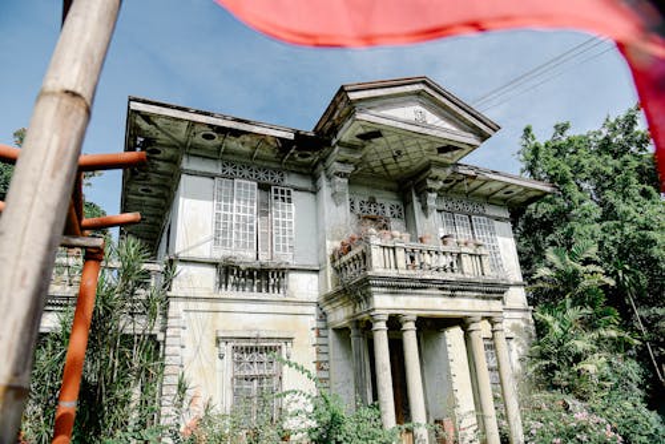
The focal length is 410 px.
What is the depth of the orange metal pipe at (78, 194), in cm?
294.9
